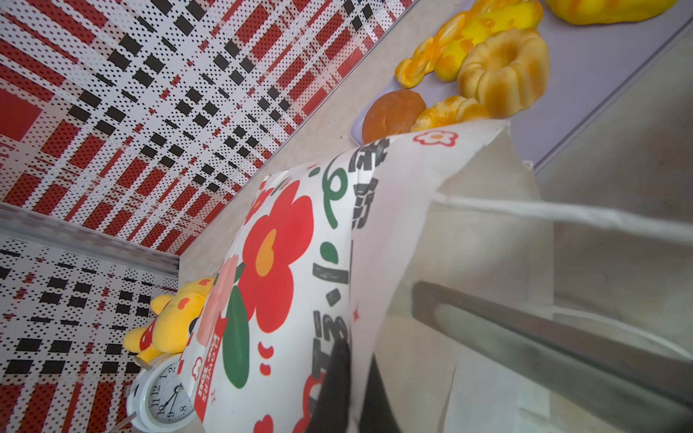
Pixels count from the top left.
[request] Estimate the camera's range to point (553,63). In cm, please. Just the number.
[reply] 26.7
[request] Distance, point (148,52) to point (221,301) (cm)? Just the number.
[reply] 44.9
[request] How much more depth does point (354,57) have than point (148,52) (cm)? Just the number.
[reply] 15.5
